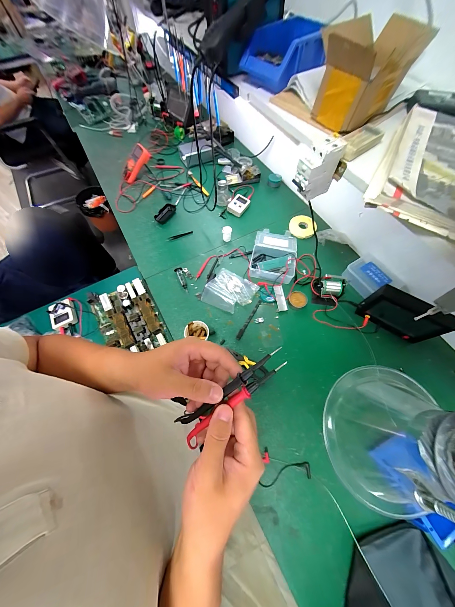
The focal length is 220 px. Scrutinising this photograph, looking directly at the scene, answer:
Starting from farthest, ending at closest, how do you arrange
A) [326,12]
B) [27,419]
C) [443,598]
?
1. [326,12]
2. [443,598]
3. [27,419]

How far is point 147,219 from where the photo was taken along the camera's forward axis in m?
0.94

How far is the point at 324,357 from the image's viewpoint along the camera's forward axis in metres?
0.72

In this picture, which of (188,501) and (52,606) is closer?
(52,606)

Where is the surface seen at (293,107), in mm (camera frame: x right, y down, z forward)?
(141, -418, 456)

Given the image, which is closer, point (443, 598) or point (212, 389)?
point (212, 389)

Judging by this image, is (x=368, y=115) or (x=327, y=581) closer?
(x=368, y=115)

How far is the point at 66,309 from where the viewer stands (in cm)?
74.1

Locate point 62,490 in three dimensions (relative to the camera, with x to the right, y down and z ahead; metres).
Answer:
(-0.136, 0.154, 0.177)

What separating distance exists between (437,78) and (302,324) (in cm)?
70.3

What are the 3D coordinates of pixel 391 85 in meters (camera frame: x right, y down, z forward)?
(0.290, -0.387, 0.379)

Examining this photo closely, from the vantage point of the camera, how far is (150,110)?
1333 millimetres

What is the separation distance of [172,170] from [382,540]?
148.1 cm

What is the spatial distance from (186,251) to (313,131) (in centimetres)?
59.4

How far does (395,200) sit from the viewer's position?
314 mm

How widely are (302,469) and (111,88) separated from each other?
7.345ft

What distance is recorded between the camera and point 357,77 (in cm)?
34.0

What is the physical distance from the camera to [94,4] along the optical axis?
1.20 metres

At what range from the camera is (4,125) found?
1431mm

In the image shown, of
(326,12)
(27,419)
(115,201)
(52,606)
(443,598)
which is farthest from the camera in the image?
(115,201)

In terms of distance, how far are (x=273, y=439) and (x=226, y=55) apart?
963 mm

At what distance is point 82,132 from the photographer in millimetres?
1229

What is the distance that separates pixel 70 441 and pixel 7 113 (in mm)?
2334
